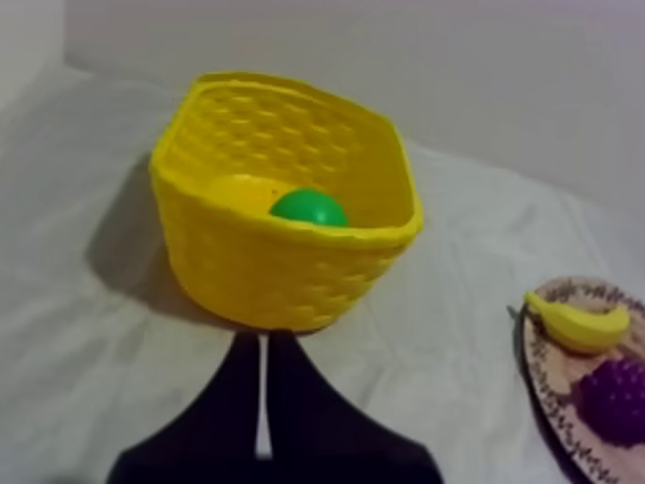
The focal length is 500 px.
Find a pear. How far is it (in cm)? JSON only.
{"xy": [308, 206], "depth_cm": 40.9}
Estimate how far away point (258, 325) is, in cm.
36.5
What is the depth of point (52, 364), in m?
0.312
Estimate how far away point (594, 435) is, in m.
0.327
